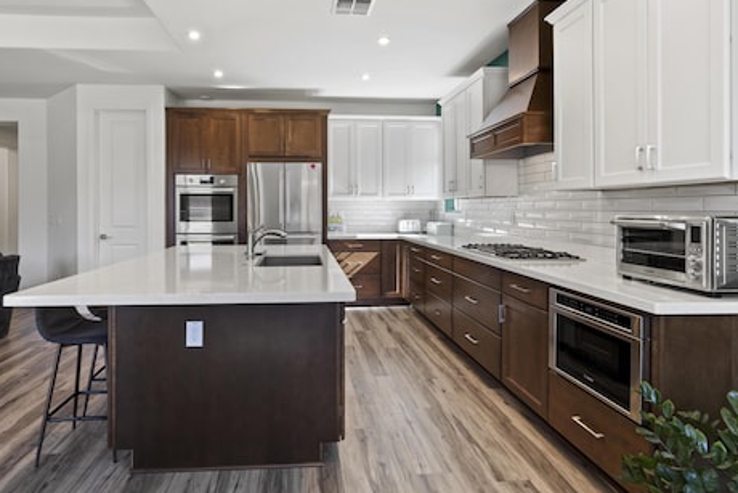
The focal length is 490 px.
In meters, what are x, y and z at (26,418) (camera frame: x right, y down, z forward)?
(-1.99, 0.99, 2.77)

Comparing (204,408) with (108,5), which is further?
(108,5)

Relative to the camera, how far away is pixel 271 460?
87.1 inches

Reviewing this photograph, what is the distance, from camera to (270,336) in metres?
2.16

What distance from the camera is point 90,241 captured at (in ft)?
17.7

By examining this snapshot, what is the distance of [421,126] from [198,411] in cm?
489

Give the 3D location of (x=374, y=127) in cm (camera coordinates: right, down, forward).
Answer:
(6, -151, 613)

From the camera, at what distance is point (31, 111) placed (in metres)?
5.70

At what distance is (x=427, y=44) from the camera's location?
13.6 feet

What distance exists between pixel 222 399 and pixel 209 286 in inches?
19.9

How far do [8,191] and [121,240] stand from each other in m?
4.60

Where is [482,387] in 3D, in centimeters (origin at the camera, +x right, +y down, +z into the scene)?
(75, 95, 343)

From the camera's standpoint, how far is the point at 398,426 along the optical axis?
2806mm

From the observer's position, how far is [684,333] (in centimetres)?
188

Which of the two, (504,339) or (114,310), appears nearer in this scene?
(114,310)

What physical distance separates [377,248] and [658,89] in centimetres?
393

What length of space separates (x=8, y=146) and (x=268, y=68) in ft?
20.6

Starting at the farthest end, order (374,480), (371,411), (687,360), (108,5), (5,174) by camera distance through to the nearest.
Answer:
(5,174) > (108,5) > (371,411) > (374,480) > (687,360)

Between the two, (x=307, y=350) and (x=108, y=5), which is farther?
(x=108, y=5)

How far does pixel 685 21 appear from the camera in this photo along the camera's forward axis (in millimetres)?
2076

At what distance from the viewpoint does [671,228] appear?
6.85ft

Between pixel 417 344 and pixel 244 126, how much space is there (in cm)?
310

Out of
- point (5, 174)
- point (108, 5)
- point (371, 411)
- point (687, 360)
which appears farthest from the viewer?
point (5, 174)
